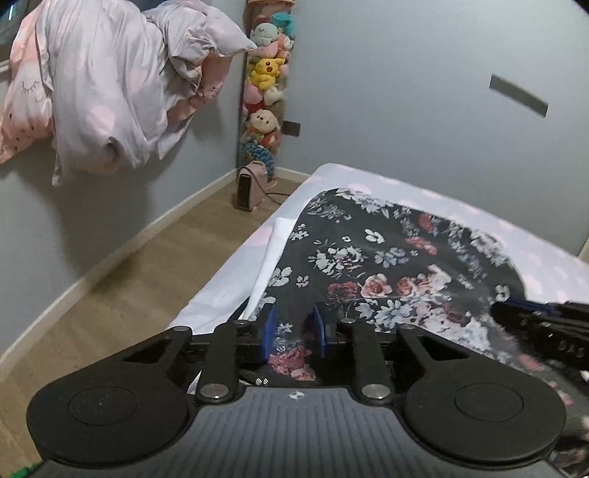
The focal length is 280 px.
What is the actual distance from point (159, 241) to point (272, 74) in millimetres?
1071

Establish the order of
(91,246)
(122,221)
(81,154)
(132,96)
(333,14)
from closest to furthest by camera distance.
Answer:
(81,154) → (132,96) → (91,246) → (122,221) → (333,14)

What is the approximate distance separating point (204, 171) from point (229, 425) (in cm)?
152.8

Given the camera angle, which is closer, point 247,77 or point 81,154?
point 81,154

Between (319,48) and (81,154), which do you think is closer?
(81,154)

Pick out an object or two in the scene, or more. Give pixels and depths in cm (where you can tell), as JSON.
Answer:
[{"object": "white cloth", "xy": [272, 250]}, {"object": "small heater", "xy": [249, 188], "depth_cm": 137.6}, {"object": "wooden floor", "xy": [129, 276], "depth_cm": 98.1}, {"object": "dark floral garment", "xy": [387, 257]}]

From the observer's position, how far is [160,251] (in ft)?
3.698

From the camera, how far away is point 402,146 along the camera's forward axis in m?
1.432

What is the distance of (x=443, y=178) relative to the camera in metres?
1.434

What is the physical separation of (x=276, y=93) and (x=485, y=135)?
1242mm

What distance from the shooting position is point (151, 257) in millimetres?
1088

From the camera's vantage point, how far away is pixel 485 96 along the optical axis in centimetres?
108.4

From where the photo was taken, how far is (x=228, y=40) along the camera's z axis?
84.0 cm

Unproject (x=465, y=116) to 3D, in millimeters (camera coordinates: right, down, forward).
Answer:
(949, -719, 1196)

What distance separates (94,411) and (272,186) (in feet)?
5.649

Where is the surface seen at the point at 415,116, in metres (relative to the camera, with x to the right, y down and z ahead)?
(0.670, -0.721, 1.309)

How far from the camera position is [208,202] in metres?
1.492

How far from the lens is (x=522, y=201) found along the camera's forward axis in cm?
127.4
